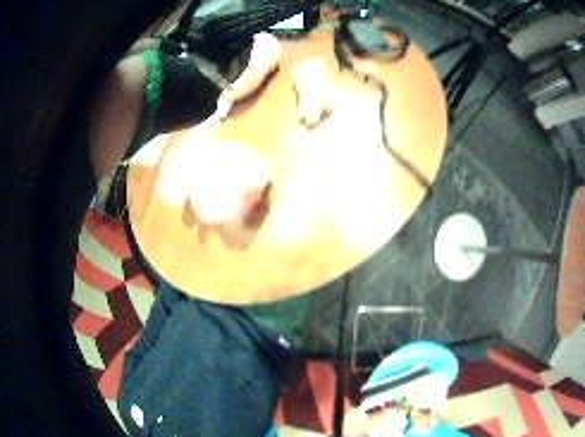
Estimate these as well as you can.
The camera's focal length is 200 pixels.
The spot at (268, 113) lies at roughly 362mm from the camera.
In camera coordinates, the spot at (345, 101) has a depth of 350mm.
The estimated depth of the spot at (239, 273) from the camera is 315mm.
The photo places the spot at (323, 232) at a depth of 302mm.
The distance from the spot at (239, 273) to the spot at (275, 206) is 124mm.
The photo places the spot at (318, 149) at a depth of 337mm.
The spot at (275, 206) is at a depth of 336mm.
